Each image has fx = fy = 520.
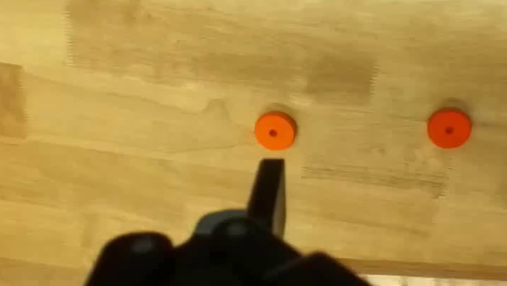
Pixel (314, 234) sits 52.1 cm from the camera.
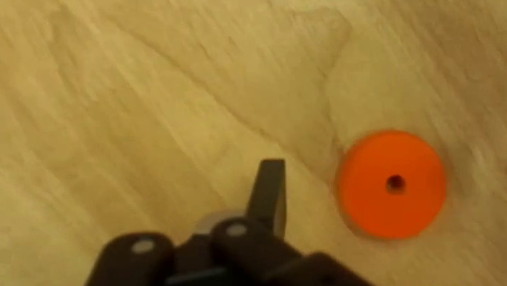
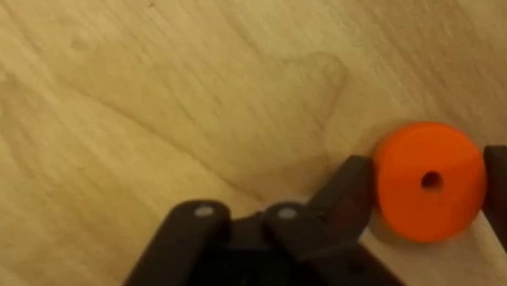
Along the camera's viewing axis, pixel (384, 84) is 16.0 cm out.
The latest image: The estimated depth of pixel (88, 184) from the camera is 14.9 cm.
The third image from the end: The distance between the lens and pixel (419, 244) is 50.1 cm.
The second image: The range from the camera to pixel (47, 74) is 17.2 cm.
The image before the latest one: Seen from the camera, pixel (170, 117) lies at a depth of 17.5 cm.
